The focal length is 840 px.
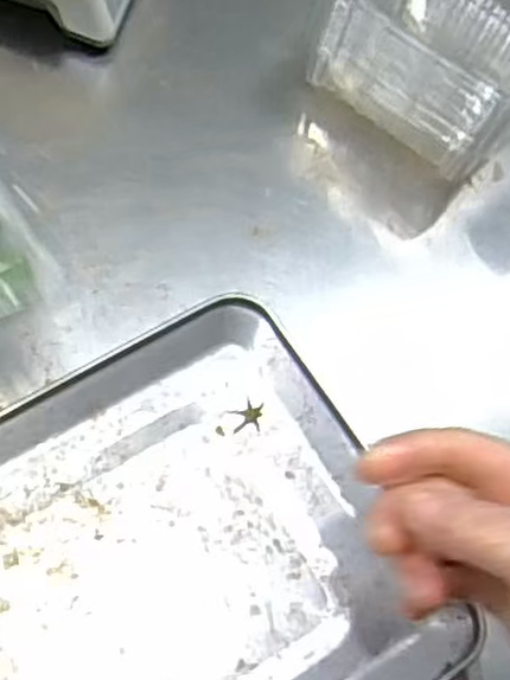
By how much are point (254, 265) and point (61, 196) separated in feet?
0.543

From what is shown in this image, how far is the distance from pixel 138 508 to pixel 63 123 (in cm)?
37.9

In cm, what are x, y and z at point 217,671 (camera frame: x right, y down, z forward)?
(-1.9, 17.2, 41.9)

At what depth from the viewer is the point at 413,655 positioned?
1.407 feet

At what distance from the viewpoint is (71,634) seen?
415 mm

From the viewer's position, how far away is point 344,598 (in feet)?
1.459

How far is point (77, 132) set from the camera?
27.39 inches

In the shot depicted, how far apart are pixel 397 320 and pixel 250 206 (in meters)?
0.141

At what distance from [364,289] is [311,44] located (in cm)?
19.0

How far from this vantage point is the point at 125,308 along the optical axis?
611mm

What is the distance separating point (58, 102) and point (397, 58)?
27.1 centimetres

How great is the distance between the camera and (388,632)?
1.438ft

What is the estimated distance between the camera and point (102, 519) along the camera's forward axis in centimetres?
44.2

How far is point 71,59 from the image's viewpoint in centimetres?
70.6

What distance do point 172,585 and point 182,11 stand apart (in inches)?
19.82

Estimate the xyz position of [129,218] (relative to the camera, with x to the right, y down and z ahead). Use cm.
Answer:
(-9.9, -9.3, 65.8)

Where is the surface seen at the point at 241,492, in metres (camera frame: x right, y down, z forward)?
(-0.008, 0.085, 0.461)

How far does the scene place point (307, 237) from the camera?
25.96 inches
